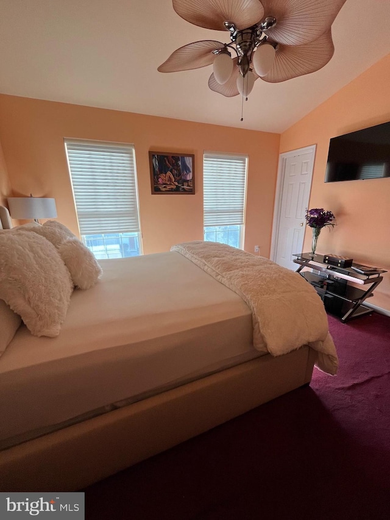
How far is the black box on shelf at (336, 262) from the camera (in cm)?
252.0
